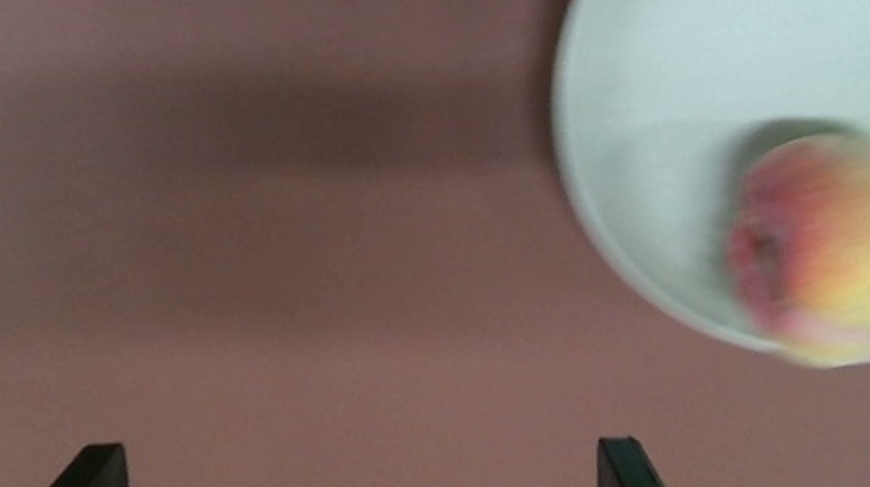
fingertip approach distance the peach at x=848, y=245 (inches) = 3.7
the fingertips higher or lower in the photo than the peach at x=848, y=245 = lower
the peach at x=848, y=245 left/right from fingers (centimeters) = 15.2 to the right
